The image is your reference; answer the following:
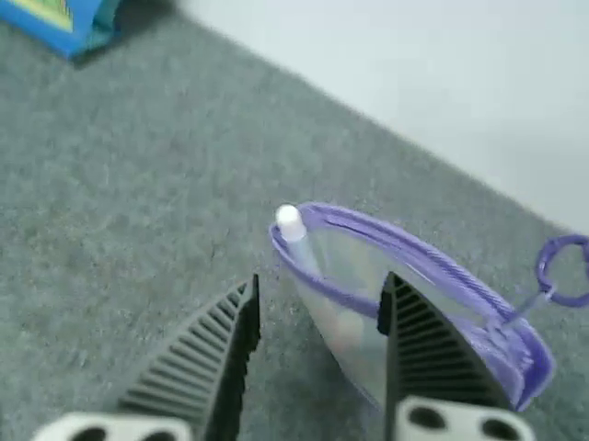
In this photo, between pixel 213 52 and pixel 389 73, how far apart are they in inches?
8.12

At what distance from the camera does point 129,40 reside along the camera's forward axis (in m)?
0.455

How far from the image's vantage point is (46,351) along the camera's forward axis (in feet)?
0.950

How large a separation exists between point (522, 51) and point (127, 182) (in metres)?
0.402

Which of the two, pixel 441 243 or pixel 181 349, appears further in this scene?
pixel 441 243

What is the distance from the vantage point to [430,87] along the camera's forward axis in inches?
18.68

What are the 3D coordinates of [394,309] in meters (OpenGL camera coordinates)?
(0.028, -0.024, -0.113)

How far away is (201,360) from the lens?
9.2 cm

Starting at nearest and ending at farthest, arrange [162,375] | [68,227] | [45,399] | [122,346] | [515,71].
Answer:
1. [162,375]
2. [45,399]
3. [122,346]
4. [68,227]
5. [515,71]

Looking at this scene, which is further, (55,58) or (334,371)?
(55,58)

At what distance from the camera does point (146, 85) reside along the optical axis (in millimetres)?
432

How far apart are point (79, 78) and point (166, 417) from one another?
419mm

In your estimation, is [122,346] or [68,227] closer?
[122,346]

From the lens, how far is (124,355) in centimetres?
30.5

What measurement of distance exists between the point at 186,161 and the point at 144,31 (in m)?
0.181

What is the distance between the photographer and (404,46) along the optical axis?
1.481ft

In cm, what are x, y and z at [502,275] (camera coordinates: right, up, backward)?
(23.6, -6.1, -47.1)

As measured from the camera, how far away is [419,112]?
502 millimetres

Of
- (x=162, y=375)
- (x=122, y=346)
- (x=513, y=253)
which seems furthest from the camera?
(x=513, y=253)

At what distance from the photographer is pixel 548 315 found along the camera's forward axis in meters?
0.464

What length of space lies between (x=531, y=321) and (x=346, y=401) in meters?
0.244

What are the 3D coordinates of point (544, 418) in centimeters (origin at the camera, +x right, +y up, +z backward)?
(24.0, -18.9, -39.7)

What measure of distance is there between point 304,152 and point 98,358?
28.2cm
